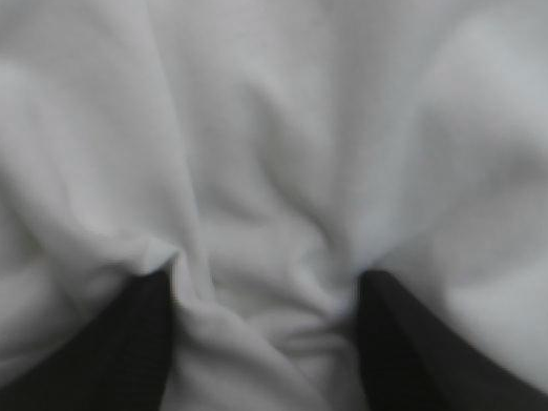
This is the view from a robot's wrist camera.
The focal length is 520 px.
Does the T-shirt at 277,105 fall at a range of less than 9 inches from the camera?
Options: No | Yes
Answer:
Yes
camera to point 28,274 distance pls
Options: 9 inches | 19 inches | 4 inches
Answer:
4 inches
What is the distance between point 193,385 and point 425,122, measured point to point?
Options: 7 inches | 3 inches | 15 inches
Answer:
3 inches
